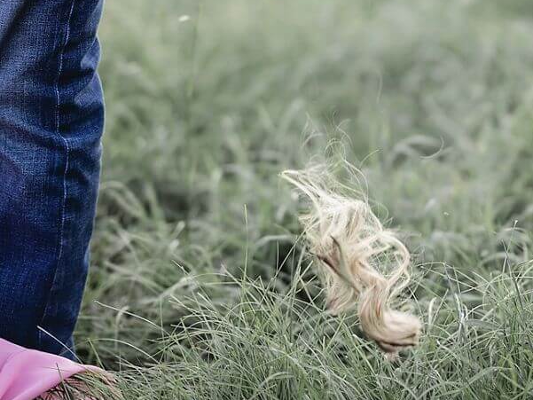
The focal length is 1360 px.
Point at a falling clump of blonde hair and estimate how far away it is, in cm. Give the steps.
Pixel: (356, 259)
Edge pixels: (307, 168), (404, 348)
Span in the image = √((404 − 307)² + (348 − 168)²) = 204 px
Physical span ≈ 26.0 cm
Distance from the camera = focal length × physical span / span in the image = 1360 × 26.0 / 204 = 173.3 cm
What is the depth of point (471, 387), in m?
1.814
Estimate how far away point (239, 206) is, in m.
2.556
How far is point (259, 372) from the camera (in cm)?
184.1
